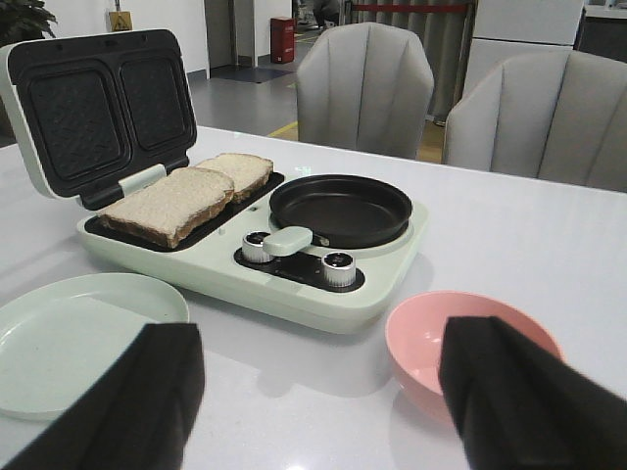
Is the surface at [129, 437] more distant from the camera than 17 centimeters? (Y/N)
N
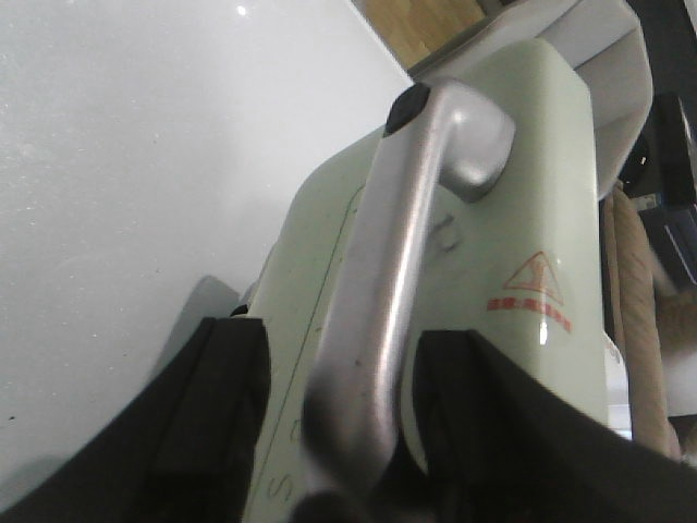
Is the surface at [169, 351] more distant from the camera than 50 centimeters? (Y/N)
N
